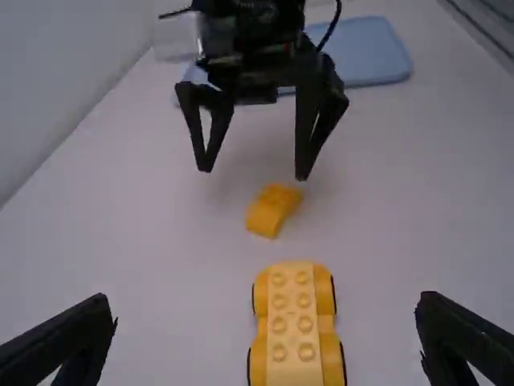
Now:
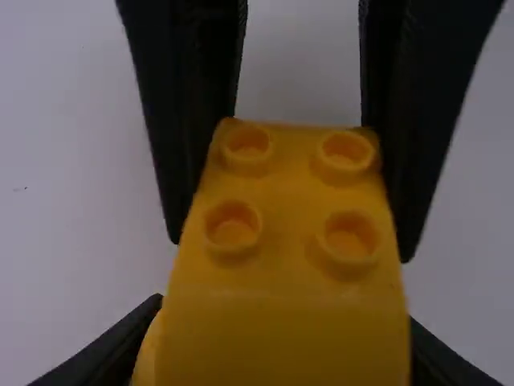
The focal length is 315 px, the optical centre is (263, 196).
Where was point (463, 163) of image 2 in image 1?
[440, 256]
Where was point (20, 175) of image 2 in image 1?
[205, 273]
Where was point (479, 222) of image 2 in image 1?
[446, 291]
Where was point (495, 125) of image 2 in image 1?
[463, 228]
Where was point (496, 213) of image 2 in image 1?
[457, 286]
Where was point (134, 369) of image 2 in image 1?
on the gripper
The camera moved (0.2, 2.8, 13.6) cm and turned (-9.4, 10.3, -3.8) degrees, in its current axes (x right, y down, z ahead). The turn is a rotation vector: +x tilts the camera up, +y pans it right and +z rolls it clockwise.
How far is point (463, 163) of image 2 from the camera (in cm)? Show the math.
In image 1: (440, 256)
Lens distortion: small
Without the rotation = (440, 256) rotated by (9.4, -10.3, 3.8) degrees = (367, 210)
Shift in x = 367 - 463 = -96 px
Pixels from centre = 367 - 263 = 104 px
Depth = (focal length · move right - pixels from centre · move ahead) / shift = (315 · 0.2 - 104 · 13.6) / (-96) = (63 - 1414.4) / (-96) = -1351.4 / (-96) = 14.1 cm
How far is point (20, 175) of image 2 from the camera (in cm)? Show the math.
In image 1: (205, 273)
Lens distortion: small
Without the rotation = (205, 273) rotated by (9.4, -10.3, 3.8) degrees = (143, 216)
Shift in x = 143 - 20 = 123 px
Pixels from centre = 143 - 263 = -120 px
Depth = (focal length · move right - pixels from centre · move ahead) / shift = (315 · 0.2 - (-120) · 13.6) / 123 = (63 - (-1632)) / 123 = 1695 / 123 = 13.8 cm
